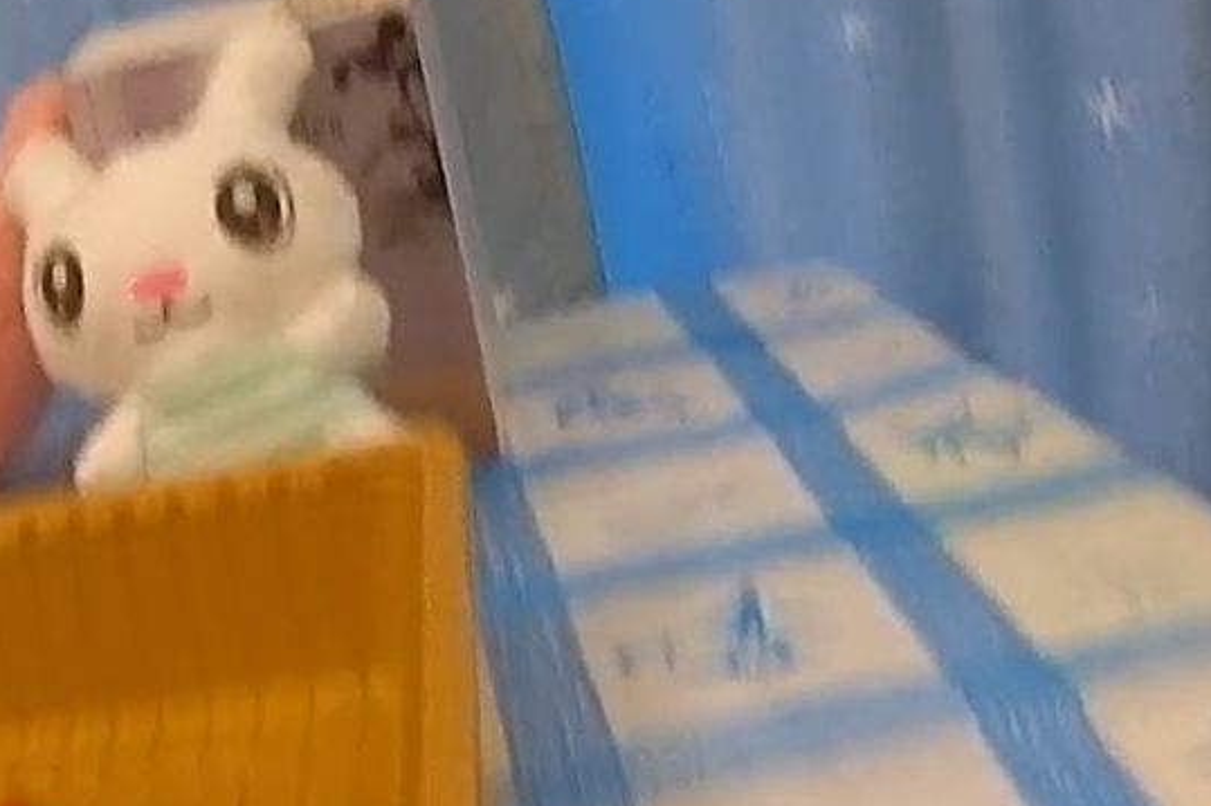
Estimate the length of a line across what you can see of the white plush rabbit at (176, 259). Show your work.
Actual size ≈ 12.3 cm
Endpoints: (24, 300), (359, 211)
Size in pixels = √((359 − 24)² + (300 − 211)²) = 347 px
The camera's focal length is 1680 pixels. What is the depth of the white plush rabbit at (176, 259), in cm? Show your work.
Distance = focal length × actual size / size in pixels = 1680 × 12.3 / 347 = 59.6 cm
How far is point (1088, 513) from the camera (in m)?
0.510
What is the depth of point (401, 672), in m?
0.495
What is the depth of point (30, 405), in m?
0.695
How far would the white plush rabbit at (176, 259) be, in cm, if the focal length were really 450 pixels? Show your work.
Distance = focal length × actual size / size in pixels = 450 × 12.3 / 347 = 16.0 cm
